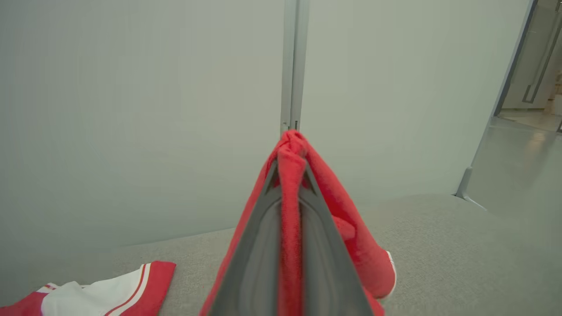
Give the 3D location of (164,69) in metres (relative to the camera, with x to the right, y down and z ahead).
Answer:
(-0.270, -0.192, 0.495)

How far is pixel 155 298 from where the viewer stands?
256 millimetres

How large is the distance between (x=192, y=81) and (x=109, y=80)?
17.8 centimetres

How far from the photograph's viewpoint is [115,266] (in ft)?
1.044

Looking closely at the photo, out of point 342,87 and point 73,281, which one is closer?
point 73,281

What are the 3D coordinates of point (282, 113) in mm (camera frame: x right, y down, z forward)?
(7, -111, 619)

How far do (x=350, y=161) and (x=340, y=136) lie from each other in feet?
0.365

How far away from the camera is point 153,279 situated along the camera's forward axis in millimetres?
280

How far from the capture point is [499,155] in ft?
6.406

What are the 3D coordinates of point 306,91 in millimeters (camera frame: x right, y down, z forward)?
(77, -176, 626)

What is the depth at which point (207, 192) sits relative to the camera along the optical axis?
2.100 ft

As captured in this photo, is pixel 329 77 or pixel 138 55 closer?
pixel 138 55

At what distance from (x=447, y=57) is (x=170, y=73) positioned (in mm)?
883

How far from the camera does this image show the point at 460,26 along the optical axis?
69.2 cm

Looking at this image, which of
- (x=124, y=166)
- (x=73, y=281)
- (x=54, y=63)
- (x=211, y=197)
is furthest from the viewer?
(x=211, y=197)

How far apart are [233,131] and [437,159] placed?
872 millimetres

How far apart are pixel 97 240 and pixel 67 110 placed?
14.78 inches

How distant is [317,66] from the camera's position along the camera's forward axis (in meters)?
0.607

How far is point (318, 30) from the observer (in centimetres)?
57.0

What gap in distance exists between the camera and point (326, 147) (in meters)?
0.718

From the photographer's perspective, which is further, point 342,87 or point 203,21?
point 342,87

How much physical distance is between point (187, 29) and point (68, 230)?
629 mm

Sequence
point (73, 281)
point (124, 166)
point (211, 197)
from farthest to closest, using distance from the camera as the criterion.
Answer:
point (211, 197) > point (124, 166) > point (73, 281)
